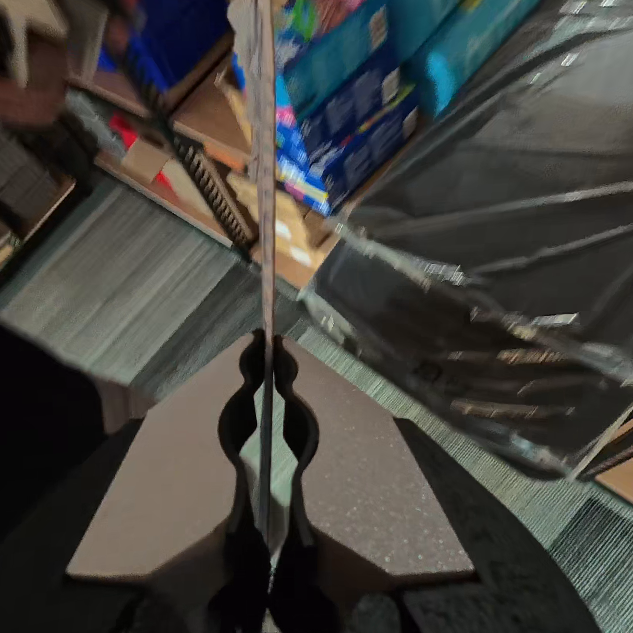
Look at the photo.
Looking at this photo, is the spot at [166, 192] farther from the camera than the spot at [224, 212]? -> yep
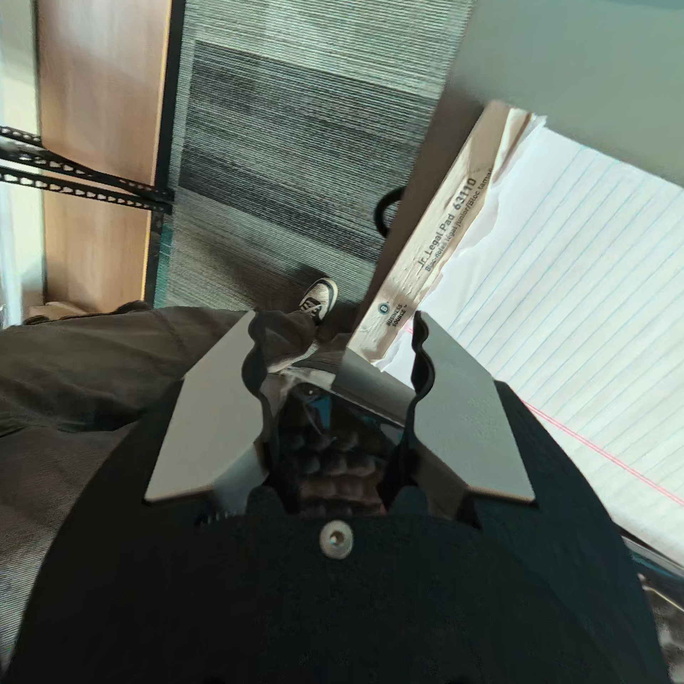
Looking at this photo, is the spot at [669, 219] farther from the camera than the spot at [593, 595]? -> yep
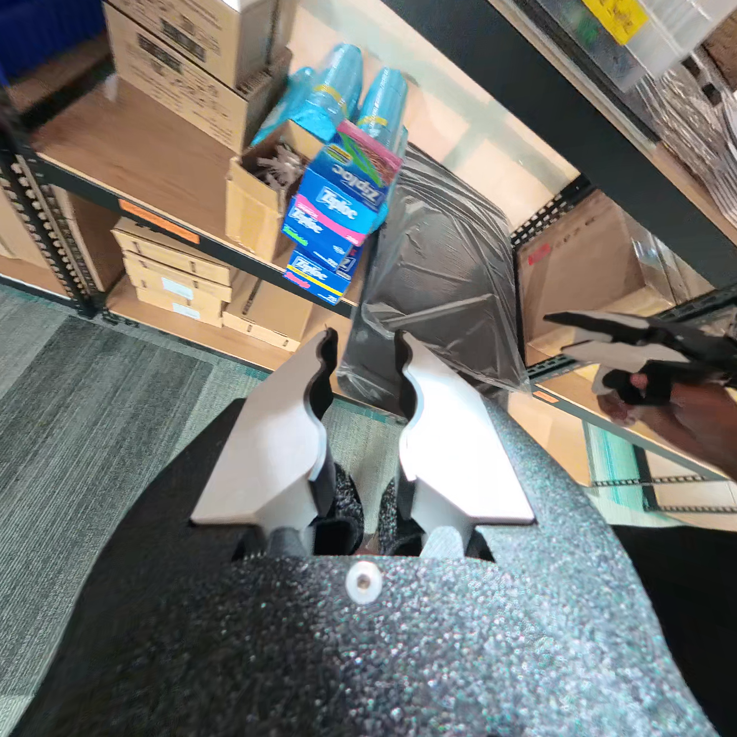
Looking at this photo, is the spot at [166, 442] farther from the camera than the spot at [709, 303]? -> yep
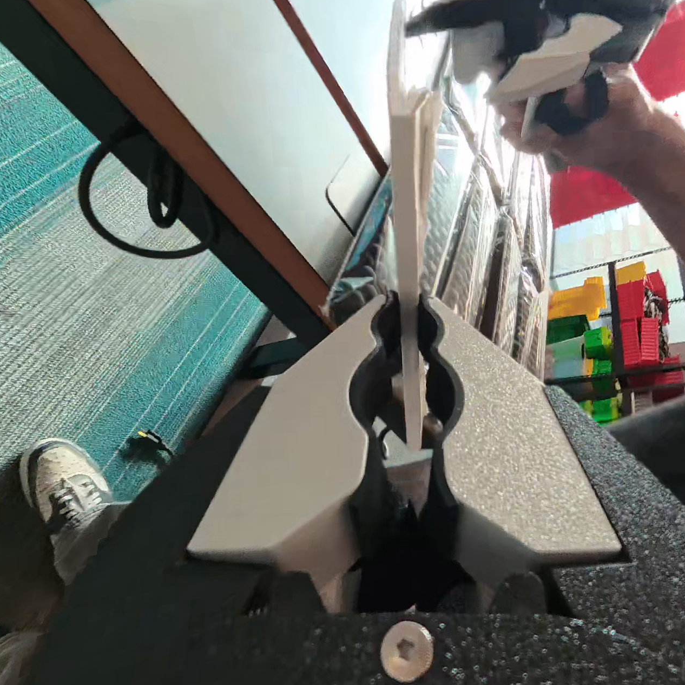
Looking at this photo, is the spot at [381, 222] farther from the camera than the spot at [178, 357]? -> nope
